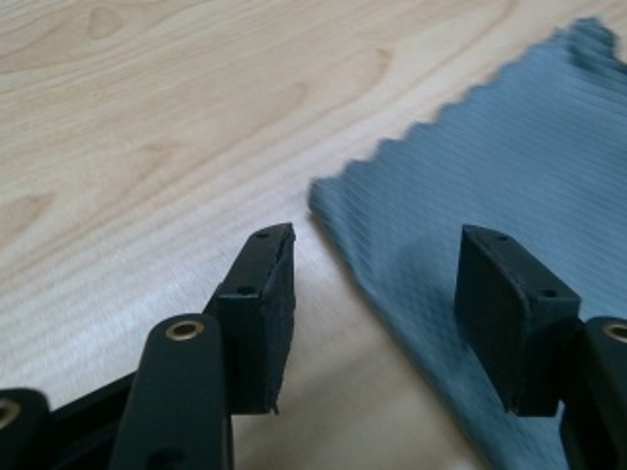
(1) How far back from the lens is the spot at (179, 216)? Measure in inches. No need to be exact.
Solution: About 5 in.
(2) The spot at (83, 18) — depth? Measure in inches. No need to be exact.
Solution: About 6 in.
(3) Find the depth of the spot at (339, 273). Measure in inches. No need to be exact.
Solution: About 5 in.
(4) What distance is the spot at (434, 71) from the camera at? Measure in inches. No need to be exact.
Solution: About 6 in.
